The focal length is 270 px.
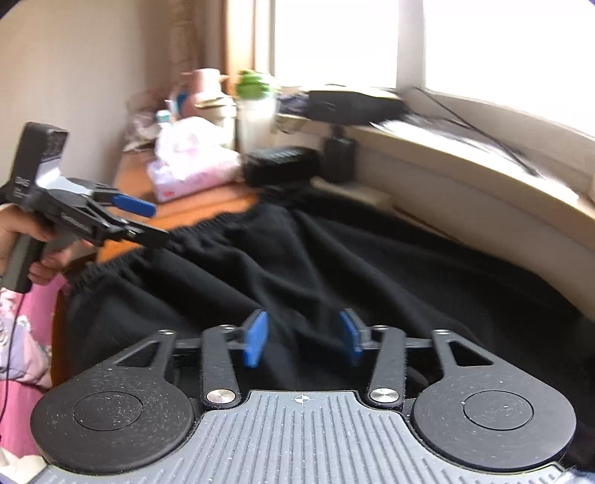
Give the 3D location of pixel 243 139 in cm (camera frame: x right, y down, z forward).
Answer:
(-12.6, -23.3, 57.9)

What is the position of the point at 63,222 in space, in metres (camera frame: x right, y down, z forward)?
(-0.204, -0.019, 0.174)

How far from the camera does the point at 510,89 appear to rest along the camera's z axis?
0.274 m

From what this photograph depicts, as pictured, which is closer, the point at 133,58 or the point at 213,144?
the point at 213,144

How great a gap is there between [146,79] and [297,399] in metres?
1.848

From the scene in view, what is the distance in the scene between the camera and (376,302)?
0.643 feet

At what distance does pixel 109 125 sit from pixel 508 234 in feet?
6.193

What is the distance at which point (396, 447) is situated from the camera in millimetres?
39

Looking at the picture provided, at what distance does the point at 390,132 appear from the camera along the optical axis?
0.342 meters

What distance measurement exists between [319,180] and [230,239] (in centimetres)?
20.3

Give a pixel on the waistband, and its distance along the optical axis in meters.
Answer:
(208,226), 0.310 meters

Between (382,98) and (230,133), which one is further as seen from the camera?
(230,133)

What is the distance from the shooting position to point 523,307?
17.6 centimetres

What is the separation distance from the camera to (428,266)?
0.234m

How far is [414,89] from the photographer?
1.324ft

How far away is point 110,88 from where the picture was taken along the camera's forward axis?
1.191 meters

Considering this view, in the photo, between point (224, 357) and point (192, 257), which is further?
point (192, 257)

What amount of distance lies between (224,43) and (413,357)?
1.147 metres
